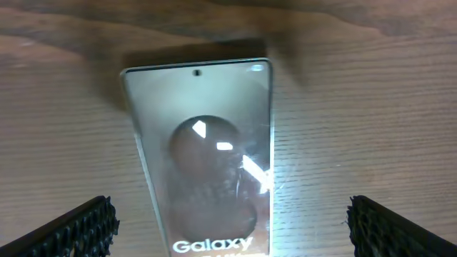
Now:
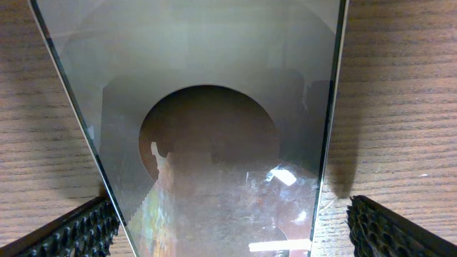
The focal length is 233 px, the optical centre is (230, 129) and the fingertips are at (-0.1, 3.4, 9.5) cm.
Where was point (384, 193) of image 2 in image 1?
[315, 177]
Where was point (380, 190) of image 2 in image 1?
[313, 176]
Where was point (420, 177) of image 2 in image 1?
[336, 167]
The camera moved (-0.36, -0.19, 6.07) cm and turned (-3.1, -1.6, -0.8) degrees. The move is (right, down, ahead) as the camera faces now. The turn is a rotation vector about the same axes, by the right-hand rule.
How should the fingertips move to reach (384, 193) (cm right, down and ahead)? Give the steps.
In image 1: (315, 177)
Lens distortion: small
Corrected for the turn = (315, 177) rotated by (3.1, 1.6, 0.8) degrees = (321, 166)
Parallax in x = 321 - 384 = -63 px
Pixels from centre = 321 - 230 = 91 px
Depth = (focal length · move right - pixels from centre · move ahead) / parallax = (233 · (-0.36) - 91 · 6.07) / (-63) = (-83.88 - 552.37) / (-63) = -636.25 / (-63) = 10.1 cm
Right of the camera = (x - centre x) · depth / focal length = (384 - 230) · 10.1 / 233 = 6.7 cm
Down from the camera = (y - centre y) · depth / focal length = (193 - 129) · 10.1 / 233 = 2.8 cm
From the fingertips = (right, down, depth) - fingertips = (6.7, 2.8, 10.1) - (-0.1, 3.4, 9.5) = (6.8, -0.6, 0.6) cm
Between the fingers? no
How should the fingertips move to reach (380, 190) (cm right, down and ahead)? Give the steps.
In image 1: (313, 176)
Lens distortion: small
Corrected for the turn = (313, 176) rotated by (3.1, 1.6, 0.8) degrees = (319, 165)
Parallax in x = 319 - 380 = -61 px
Pixels from centre = 319 - 230 = 89 px
Depth = (focal length · move right - pixels from centre · move ahead) / parallax = (233 · (-0.36) - 89 · 6.07) / (-61) = (-83.88 - 540.23) / (-61) = -624.11 / (-61) = 10.2 cm
Right of the camera = (x - centre x) · depth / focal length = (380 - 230) · 10.2 / 233 = 6.6 cm
Down from the camera = (y - centre y) · depth / focal length = (190 - 129) · 10.2 / 233 = 2.7 cm
From the fingertips = (right, down, depth) - fingertips = (6.6, 2.7, 10.2) - (-0.1, 3.4, 9.5) = (6.7, -0.7, 0.7) cm
Between the fingers? no
